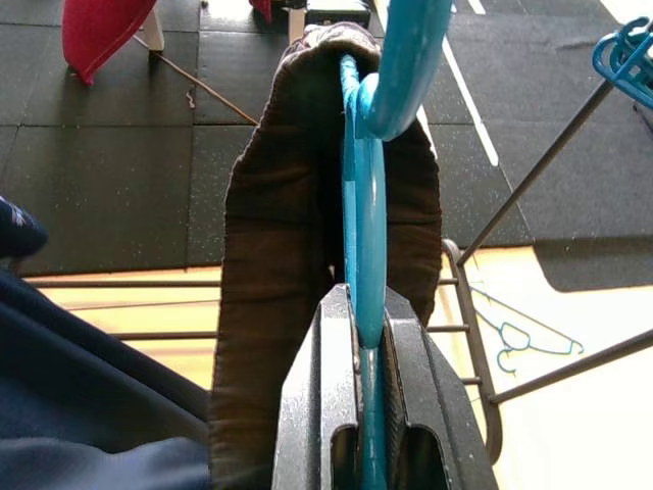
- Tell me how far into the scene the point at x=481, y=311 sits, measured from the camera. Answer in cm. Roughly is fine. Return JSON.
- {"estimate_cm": 100}
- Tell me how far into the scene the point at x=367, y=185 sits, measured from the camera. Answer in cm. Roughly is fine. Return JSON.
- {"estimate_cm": 8}
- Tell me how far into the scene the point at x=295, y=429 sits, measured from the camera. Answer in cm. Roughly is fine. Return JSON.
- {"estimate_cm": 7}
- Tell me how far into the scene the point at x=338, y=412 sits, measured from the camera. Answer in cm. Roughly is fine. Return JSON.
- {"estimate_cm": 7}
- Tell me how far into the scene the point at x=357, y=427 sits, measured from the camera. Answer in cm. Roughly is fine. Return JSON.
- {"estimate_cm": 7}
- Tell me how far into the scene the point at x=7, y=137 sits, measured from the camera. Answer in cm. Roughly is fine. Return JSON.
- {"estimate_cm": 103}
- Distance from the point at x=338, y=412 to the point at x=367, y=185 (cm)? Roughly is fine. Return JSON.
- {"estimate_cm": 4}
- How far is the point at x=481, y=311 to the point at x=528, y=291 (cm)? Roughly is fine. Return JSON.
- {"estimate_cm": 13}
